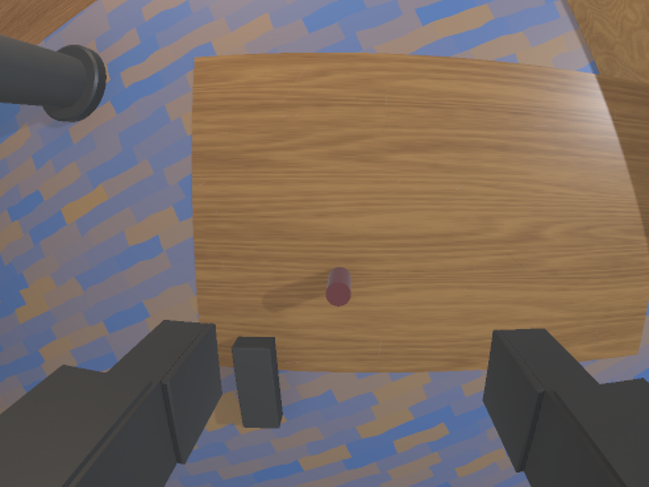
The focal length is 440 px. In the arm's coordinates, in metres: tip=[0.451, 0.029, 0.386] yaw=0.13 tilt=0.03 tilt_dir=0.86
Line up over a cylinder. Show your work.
Cylinder: pixel (338, 287)
Spot straight below the gripper: (350, 214)
Error right in the image ~ -0.009 m
Error up in the image ~ -0.061 m
Image right, in the arm's axes = (cos(yaw), sin(yaw)) = (cos(0.13), sin(0.13)) = (0.992, 0.130)
Image up, in the arm's axes = (-sin(yaw), cos(yaw)) = (-0.130, 0.992)
Move = error right * image right + error up * image up = -0.009 * (0.992, 0.130) + (-0.061) * (-0.130, 0.992) = (-0.001, -0.062) m
Goal = tip + move = (0.451, 0.029) + (-0.001, -0.062) = (0.450, -0.033) m
Length of the move = sqrt((-0.001)**2 + (-0.062)**2) = 0.062 m
Lined up to begin with (within 0.02 m)? 0.062 >= 0.02, so no
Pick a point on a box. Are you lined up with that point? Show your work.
Box: pixel (257, 382)
Spot straight below the gripper: (350, 214)
Error right in the image ~ -0.095 m
Error up in the image ~ -0.179 m
Image right, in the arm's axes = (cos(yaw), sin(yaw)) = (cos(0.13), sin(0.13)) = (0.992, 0.130)
Image up, in the arm's axes = (-sin(yaw), cos(yaw)) = (-0.130, 0.992)
Move = error right * image right + error up * image up = -0.095 * (0.992, 0.130) + (-0.179) * (-0.130, 0.992) = (-0.071, -0.190) m
Goal = tip + move = (0.451, 0.029) + (-0.071, -0.190) = (0.380, -0.161) m
Length of the move = sqrt((-0.071)**2 + (-0.190)**2) = 0.203 m
Lined up (within 0.02 m)? 0.203 >= 0.02, so no
